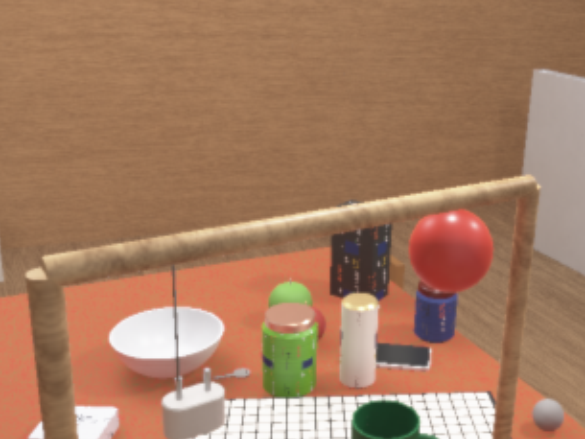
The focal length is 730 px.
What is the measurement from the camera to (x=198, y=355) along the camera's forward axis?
1087 mm

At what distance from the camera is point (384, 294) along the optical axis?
137.2 cm

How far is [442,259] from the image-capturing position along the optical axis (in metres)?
0.538

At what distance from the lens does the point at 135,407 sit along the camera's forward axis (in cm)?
105.6

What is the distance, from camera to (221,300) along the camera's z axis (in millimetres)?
1373

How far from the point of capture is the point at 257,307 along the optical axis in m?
1.341

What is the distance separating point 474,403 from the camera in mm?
1007

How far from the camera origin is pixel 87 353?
47.19 inches

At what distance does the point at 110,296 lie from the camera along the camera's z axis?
139.4 cm
